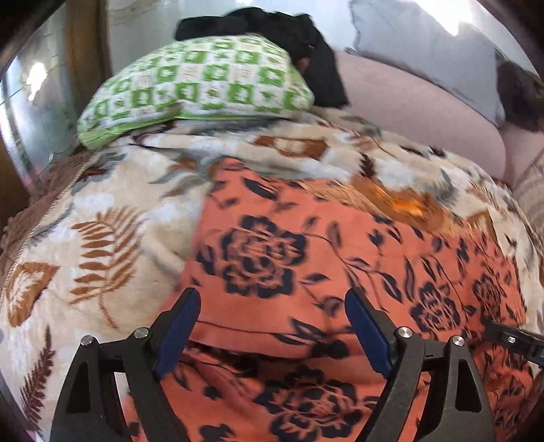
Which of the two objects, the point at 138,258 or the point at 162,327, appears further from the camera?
the point at 138,258

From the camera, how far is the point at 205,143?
293 mm

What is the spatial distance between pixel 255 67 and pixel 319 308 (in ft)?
1.210

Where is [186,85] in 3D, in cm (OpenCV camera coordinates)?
(-14.7, -25.7, 27.3)

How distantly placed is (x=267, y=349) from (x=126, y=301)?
128 mm

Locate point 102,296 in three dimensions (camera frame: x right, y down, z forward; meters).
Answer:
(-0.157, 0.059, 0.141)

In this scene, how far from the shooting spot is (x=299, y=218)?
189 millimetres

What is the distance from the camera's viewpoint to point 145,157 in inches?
11.48

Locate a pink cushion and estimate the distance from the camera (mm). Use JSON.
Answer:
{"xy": [425, 102], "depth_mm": 336}

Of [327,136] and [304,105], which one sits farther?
[327,136]

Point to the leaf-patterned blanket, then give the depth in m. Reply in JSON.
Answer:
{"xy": [102, 221], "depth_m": 0.211}

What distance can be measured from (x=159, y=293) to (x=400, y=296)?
8.15 inches

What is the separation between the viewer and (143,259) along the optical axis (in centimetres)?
17.5

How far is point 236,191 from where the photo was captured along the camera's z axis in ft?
0.624

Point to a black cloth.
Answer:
(306, 44)

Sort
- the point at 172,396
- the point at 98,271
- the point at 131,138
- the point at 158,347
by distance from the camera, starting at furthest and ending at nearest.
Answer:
the point at 131,138, the point at 98,271, the point at 172,396, the point at 158,347

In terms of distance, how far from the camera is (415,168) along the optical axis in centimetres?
32.0

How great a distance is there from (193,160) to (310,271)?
0.813 feet

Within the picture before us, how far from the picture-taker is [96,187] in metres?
0.258

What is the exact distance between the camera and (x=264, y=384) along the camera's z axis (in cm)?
10.8
